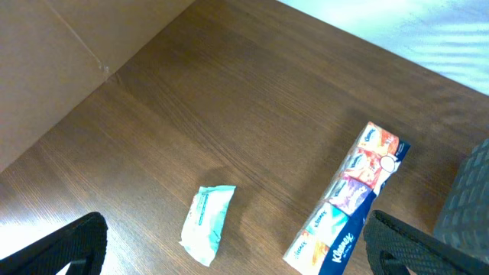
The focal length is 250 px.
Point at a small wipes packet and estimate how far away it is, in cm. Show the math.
Position in the image: (204, 221)
Edges: (194, 258), (214, 187)
Span in pixels = √((214 - 194)² + (258 - 187)²) = 74 px
Actual span ≈ 11.1 cm
Depth = focal length × actual span / span in pixels = 250 × 11.1 / 74 = 37.5 cm
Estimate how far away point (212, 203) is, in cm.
39.8
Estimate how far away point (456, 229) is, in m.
0.325
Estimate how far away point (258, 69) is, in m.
0.552
